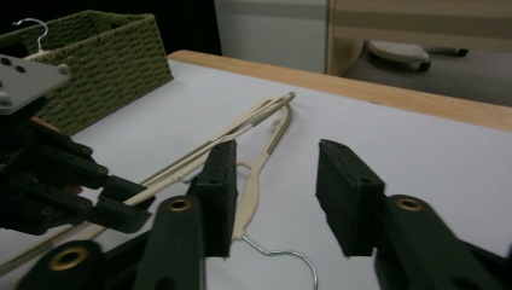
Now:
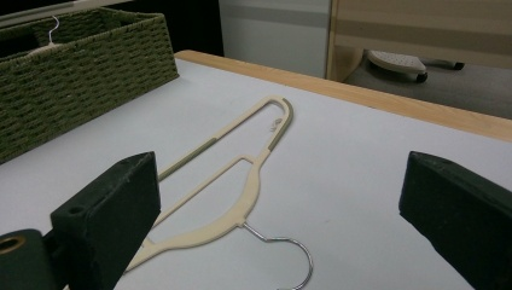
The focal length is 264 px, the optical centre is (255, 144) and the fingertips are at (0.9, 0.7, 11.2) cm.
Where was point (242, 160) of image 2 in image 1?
[239, 166]
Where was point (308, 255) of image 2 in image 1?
[312, 269]
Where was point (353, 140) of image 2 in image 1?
[356, 140]
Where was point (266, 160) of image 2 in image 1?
[264, 164]
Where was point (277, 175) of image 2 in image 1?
[276, 181]
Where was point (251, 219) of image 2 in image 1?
[250, 230]
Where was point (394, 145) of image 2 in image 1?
[399, 143]
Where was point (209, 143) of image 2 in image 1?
[205, 148]
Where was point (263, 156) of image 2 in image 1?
[262, 161]
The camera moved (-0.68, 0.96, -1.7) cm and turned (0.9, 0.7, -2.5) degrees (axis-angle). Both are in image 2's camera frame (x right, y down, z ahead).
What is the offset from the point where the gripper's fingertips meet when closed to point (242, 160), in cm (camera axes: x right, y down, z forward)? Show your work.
In image 1: (239, 166)
Lens distortion: small
Corrected for the turn = (239, 166) rotated by (-0.9, -0.7, 2.5) degrees = (235, 169)
Parallax in y = 169 - 160 = 9 px, too small to triangulate
Estimated depth ≈ 32.9 cm
Right of the camera = (x - centre x) × depth / focal length = (242 - 255) × 32.9 / 264 = -1.6 cm
Down from the camera = (y - centre y) × depth / focal length = (160 - 144) × 32.9 / 264 = 2.0 cm
From the fingertips = (right, down, depth) - fingertips = (-1.6, 2.0, 32.9) - (0.9, 0.7, 11.2) = (-2.5, 1.3, 21.7) cm
Would the fingertips close on that exact spot? no
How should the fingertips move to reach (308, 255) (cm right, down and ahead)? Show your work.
In image 1: (312, 269)
Lens distortion: small
Corrected for the turn = (312, 269) rotated by (-0.9, -0.7, 2.5) degrees = (303, 276)
Parallax in y = 276 - 255 = 21 px
Pixels from centre = 276 - 144 = 132 px
Depth = (focal length × move down - pixels from centre × move ahead) / parallax = (264 × 0.96 - 132 × (-1.7)) / 21 = (253.44 - (-224.4)) / 21 = 477.84 / 21 = 22.8 cm
Right of the camera ≈ 4.6 cm
Down from the camera ≈ 9.7 cm
From the fingertips = (right, down, depth) - fingertips = (4.6, 9.7, 22.8) - (0.9, 0.7, 11.2) = (3.7, 9.0, 11.6) cm
Would the fingertips close on that exact spot? no
